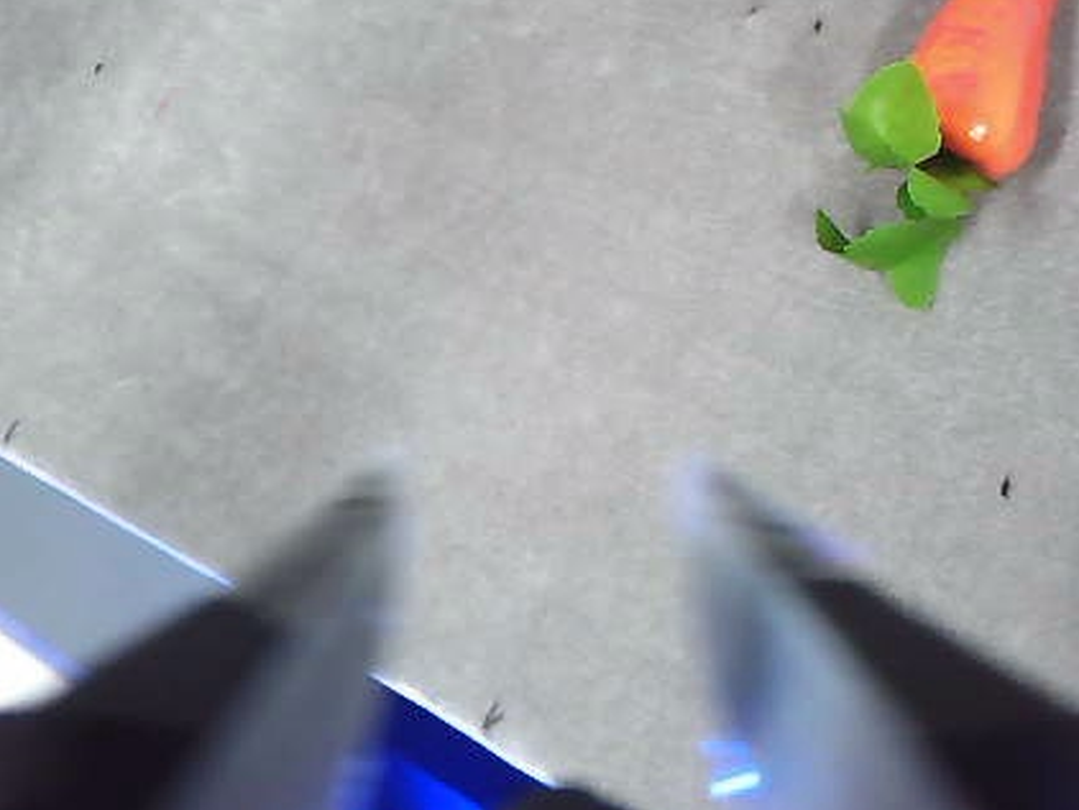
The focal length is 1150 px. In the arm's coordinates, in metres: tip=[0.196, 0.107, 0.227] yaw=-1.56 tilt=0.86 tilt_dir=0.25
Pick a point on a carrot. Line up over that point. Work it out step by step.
Carrot: pixel (983, 52)
Where the gripper would land: (747, 699)
Error right in the image ≈ 0.086 m
Error up in the image ≈ 0.171 m
Image right, in the arm's axes = (cos(yaw), sin(yaw)) = (cos(-1.56), sin(-1.56)) = (0.011, -1.000)
Image up, in the arm's axes = (-sin(yaw), cos(yaw)) = (1.000, 0.011)
Move = error right · image right + error up · image up = 0.086 · (0.011, -1.000) + 0.171 · (1.000, 0.011) = (0.172, -0.084) m
Target = tip + move = (0.196, 0.107) + (0.172, -0.084) = (0.368, 0.023) m
Length of the move = √(0.172² + (-0.084)²) = 0.191 m
Lined up before moving (within 0.02 m)? 0.191 ≥ 0.02, so no
